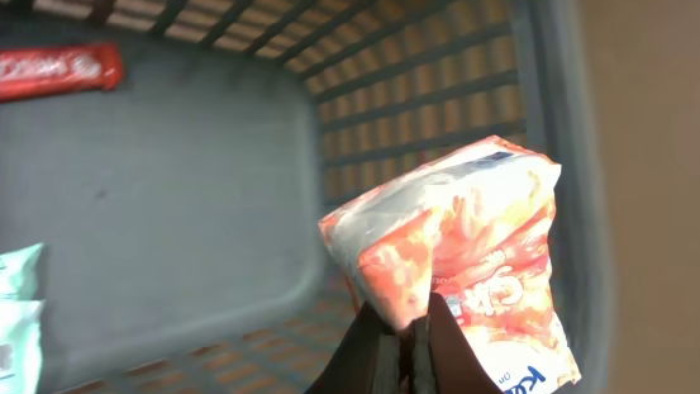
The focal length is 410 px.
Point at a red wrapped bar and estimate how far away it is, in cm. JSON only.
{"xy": [57, 69], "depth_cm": 25.9}
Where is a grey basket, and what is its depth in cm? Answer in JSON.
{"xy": [506, 82], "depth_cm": 28.5}
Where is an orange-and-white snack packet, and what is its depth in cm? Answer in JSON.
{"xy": [456, 246], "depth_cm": 9.9}
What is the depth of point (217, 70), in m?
0.342
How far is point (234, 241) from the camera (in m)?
0.339
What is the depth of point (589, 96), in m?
0.262
